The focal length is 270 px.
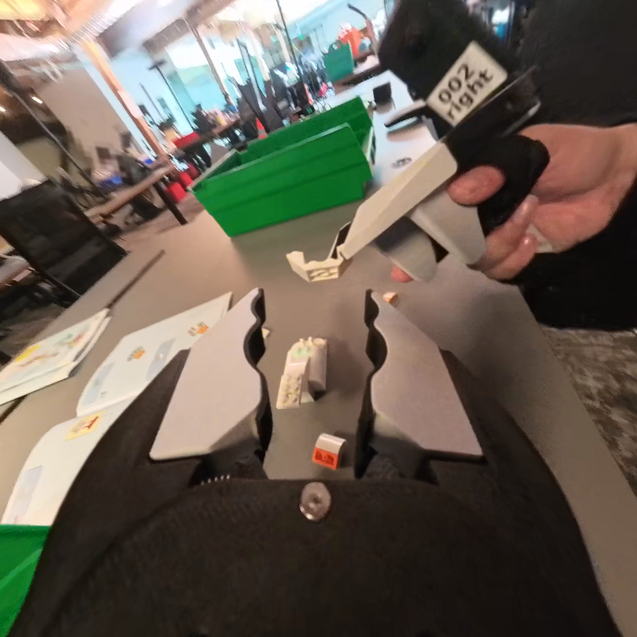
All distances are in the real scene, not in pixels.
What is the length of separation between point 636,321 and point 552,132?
0.424ft

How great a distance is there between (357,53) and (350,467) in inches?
199.42

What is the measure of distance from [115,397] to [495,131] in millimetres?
376

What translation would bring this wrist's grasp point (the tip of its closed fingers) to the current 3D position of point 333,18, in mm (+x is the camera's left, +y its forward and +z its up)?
(-252, 4305, 4984)

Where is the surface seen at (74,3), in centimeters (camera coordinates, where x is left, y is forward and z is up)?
(397.5, 435.9, 513.3)

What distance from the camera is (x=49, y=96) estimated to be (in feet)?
15.440

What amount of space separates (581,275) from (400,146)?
47.5 centimetres

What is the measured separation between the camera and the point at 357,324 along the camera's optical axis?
23.7cm

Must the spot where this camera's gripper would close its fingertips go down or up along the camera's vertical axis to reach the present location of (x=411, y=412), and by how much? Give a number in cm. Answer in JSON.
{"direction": "down", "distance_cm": 4.0}

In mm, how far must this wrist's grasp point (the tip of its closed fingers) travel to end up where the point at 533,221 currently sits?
143

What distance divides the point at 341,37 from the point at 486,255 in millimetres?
4886

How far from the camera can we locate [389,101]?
1.174 meters

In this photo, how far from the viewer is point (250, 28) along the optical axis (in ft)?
16.001

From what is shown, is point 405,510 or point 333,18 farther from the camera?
point 333,18

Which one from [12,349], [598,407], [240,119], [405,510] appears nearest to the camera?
[405,510]

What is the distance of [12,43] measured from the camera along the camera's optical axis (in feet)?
13.634

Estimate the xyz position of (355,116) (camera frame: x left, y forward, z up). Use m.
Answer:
(-0.069, 0.502, 0.378)

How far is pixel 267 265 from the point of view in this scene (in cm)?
37.9

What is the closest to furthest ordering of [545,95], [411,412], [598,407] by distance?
[411,412]
[598,407]
[545,95]

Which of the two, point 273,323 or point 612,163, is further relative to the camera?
point 273,323

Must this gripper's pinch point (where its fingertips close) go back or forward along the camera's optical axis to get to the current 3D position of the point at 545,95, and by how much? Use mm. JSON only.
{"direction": "forward", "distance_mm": 452}

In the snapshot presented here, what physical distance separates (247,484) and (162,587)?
0.69 inches

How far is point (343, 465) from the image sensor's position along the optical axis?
0.530 ft

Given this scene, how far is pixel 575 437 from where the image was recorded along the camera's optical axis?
0.132 meters

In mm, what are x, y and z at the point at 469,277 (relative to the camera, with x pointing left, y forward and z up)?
(-129, 229, 35)

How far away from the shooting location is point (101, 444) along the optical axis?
0.063 metres

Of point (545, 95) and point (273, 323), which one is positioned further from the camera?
point (545, 95)
